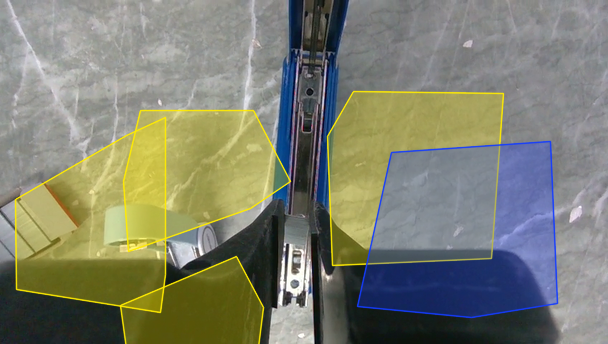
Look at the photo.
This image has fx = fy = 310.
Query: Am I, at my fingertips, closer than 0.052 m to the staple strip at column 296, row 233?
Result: yes
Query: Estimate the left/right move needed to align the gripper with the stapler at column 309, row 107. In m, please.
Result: right by 0.005 m
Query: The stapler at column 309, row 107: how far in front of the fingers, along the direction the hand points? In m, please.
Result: 0.046 m
